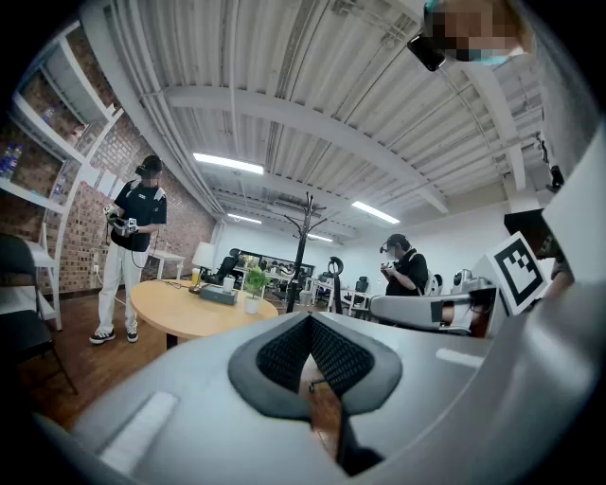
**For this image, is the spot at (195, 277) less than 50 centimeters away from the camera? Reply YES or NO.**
NO.

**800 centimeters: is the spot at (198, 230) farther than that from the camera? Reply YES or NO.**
NO.

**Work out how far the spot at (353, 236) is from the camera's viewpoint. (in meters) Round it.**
Approximately 5.25 meters.

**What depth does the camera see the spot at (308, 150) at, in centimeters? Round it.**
Depth: 213 centimeters.

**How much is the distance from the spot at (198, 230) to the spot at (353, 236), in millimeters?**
I get 5416 millimeters.

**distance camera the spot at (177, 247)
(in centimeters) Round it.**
Roughly 301 centimeters from the viewpoint.

